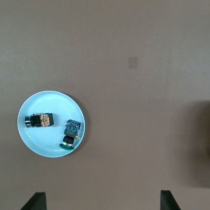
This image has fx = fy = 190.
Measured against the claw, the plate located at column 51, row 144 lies left.
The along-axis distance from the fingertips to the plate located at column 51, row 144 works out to 38.2 cm.
